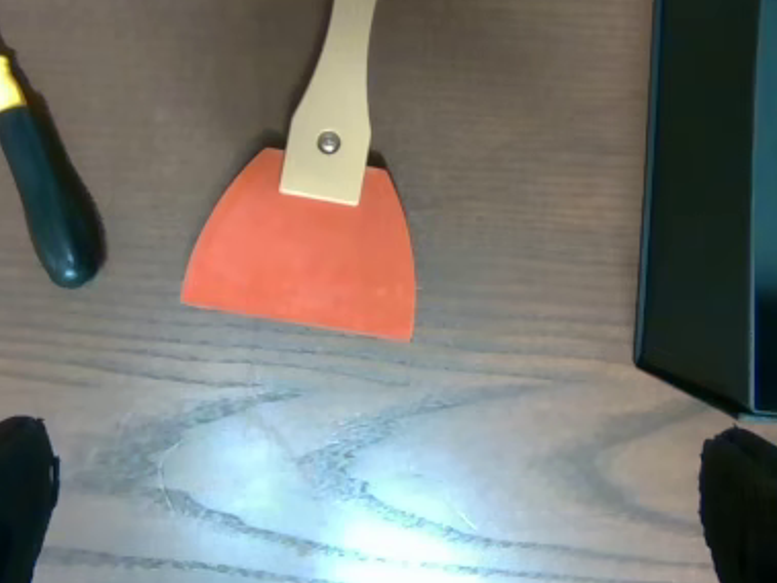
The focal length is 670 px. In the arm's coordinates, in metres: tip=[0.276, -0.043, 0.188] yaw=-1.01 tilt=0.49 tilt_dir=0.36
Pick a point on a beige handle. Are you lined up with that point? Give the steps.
Beige handle: pixel (329, 138)
Spot straight below the gripper: (333, 316)
Offset right in the image ≈ -0.003 m
Offset up in the image ≈ 0.074 m
Image right, in the arm's axes = (cos(yaw), sin(yaw)) = (cos(-1.01), sin(-1.01)) = (0.532, -0.847)
Image up, in the arm's axes = (-sin(yaw), cos(yaw)) = (0.847, 0.532)
Move = offset right × image right + offset up × image up = -0.003 × (0.532, -0.847) + 0.074 × (0.847, 0.532) = (0.061, 0.042) m
Goal = tip + move = (0.276, -0.043) + (0.061, 0.042) = (0.337, -0.001) m
Distance to move = √(0.061² + 0.042²) = 0.074 m
Lined up (within 0.02 m)? 0.074 ≥ 0.02, so no
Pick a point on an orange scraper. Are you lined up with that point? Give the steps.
Orange scraper: pixel (302, 257)
Spot straight below the gripper: (333, 316)
Offset right in the image ≈ -0.014 m
Offset up in the image ≈ 0.025 m
Image right, in the arm's axes = (cos(yaw), sin(yaw)) = (cos(-1.01), sin(-1.01)) = (0.532, -0.847)
Image up, in the arm's axes = (-sin(yaw), cos(yaw)) = (0.847, 0.532)
Move = offset right × image right + offset up × image up = -0.014 × (0.532, -0.847) + 0.025 × (0.847, 0.532) = (0.014, 0.025) m
Goal = tip + move = (0.276, -0.043) + (0.014, 0.025) = (0.290, -0.018) m
Distance to move = √(0.014² + 0.025²) = 0.029 m
Lined up (within 0.02 m)? 0.029 ≥ 0.02, so no
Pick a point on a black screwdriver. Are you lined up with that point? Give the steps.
Black screwdriver: pixel (56, 204)
Spot straight below the gripper: (333, 316)
Offset right in the image ≈ -0.112 m
Offset up in the image ≈ 0.046 m
Image right, in the arm's axes = (cos(yaw), sin(yaw)) = (cos(-1.01), sin(-1.01)) = (0.532, -0.847)
Image up, in the arm's axes = (-sin(yaw), cos(yaw)) = (0.847, 0.532)
Move = offset right × image right + offset up × image up = -0.112 × (0.532, -0.847) + 0.046 × (0.847, 0.532) = (-0.021, 0.119) m
Goal = tip + move = (0.276, -0.043) + (-0.021, 0.119) = (0.255, 0.076) m
Distance to move = √((-0.021)² + 0.119²) = 0.121 m
Lined up (within 0.02 m)? 0.121 ≥ 0.02, so no
